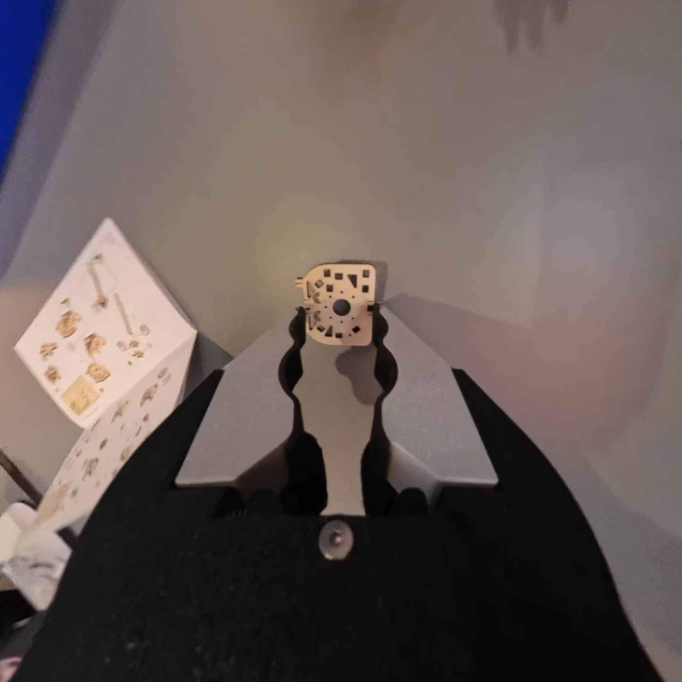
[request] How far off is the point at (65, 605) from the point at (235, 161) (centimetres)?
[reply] 17.7 centimetres
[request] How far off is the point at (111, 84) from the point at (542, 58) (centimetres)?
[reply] 21.3 centimetres
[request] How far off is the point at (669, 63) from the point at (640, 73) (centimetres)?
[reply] 0.8 centimetres
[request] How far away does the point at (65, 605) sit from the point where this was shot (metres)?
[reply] 0.045 metres
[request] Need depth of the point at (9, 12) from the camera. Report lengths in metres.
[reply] 0.141 metres
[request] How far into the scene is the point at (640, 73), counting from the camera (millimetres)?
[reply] 107 millimetres
